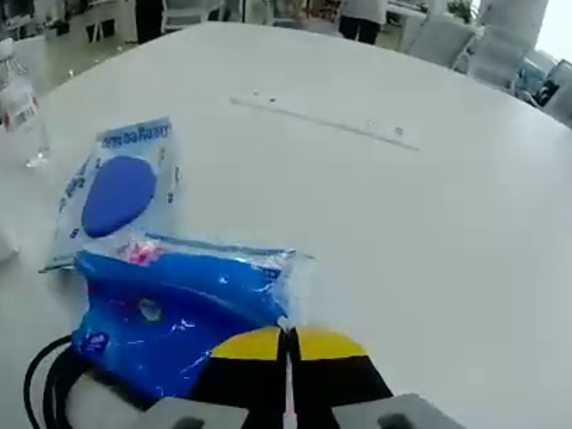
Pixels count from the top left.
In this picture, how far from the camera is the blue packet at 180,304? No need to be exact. 14 centimetres
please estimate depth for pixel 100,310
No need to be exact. 14 centimetres
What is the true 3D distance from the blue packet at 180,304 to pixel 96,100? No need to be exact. 48 centimetres
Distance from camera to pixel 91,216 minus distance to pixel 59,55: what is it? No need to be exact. -284 centimetres
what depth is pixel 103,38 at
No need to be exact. 354 centimetres
